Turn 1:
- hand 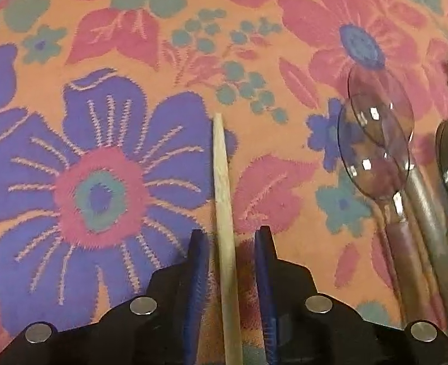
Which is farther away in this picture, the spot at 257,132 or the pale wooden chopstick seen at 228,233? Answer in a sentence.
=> Checking the spot at 257,132 against the pale wooden chopstick seen at 228,233, the farther from the camera turns out to be the spot at 257,132.
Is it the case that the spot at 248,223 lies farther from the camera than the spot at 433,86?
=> no
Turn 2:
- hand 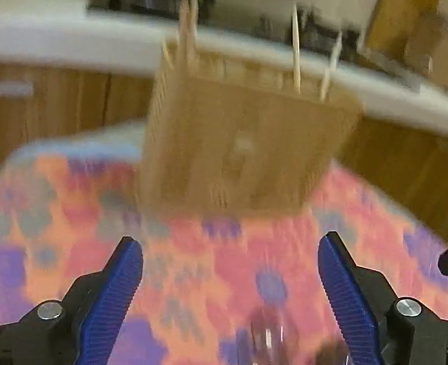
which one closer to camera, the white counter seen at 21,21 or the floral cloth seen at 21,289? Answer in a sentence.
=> Between the white counter seen at 21,21 and the floral cloth seen at 21,289, the lens is nearest to the floral cloth.
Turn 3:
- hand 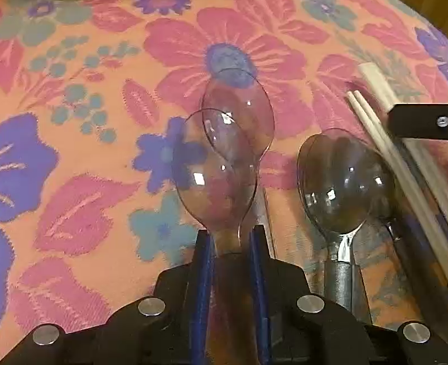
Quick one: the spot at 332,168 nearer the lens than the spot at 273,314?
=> no
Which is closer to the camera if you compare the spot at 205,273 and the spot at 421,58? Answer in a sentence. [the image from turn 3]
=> Comparing the spot at 205,273 and the spot at 421,58, the smaller distance from the camera belongs to the spot at 205,273.
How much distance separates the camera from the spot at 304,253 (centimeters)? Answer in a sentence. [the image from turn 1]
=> Looking through the camera, the spot at 304,253 is about 13.8 cm away.
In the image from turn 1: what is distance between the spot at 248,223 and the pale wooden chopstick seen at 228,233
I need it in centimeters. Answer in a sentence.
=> The segment joining the spot at 248,223 and the pale wooden chopstick seen at 228,233 has a length of 1.0 cm.
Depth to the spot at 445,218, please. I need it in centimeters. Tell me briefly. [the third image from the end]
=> The spot at 445,218 sits 15.3 cm from the camera.
